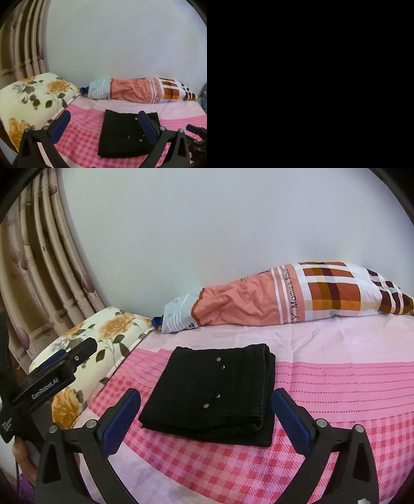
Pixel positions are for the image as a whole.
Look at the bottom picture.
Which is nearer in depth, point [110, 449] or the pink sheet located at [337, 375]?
Point [110, 449].
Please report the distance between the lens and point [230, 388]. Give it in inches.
It's 10.3 in away.
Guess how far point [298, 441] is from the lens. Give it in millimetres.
Point [298, 441] sits about 64 mm away.
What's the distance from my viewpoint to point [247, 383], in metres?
0.249 m.
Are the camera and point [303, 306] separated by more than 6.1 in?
yes
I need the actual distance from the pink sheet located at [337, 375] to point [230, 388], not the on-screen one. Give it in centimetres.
Roughly 22.5 cm.
